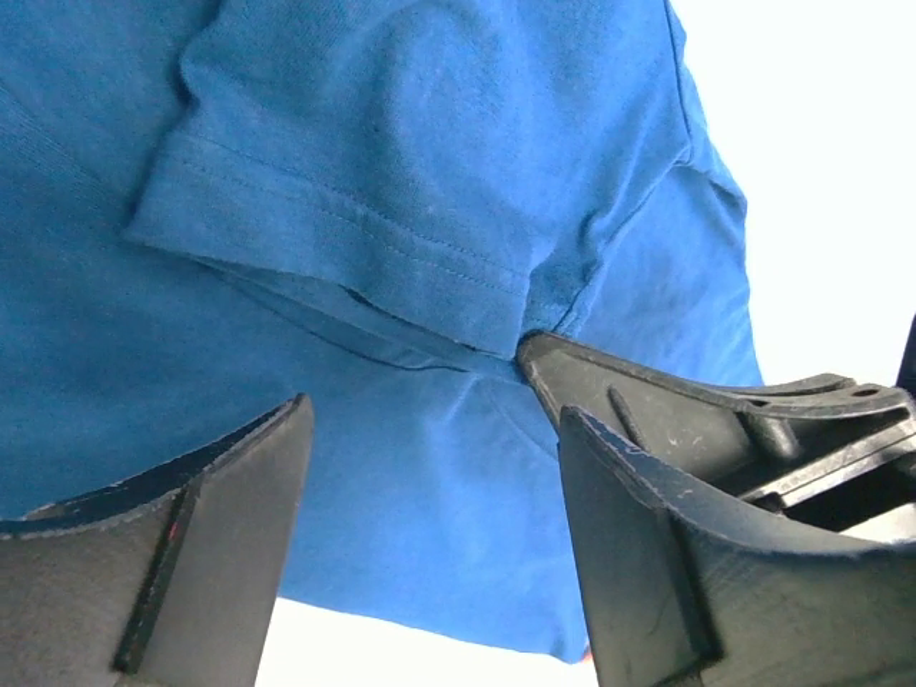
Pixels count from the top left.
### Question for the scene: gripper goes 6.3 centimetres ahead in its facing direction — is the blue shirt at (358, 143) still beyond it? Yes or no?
no

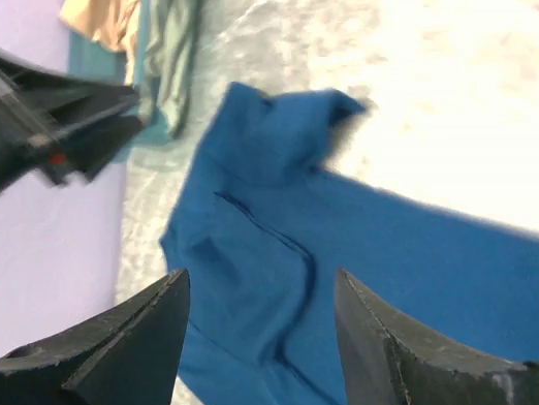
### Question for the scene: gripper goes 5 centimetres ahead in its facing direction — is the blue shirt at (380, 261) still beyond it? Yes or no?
yes

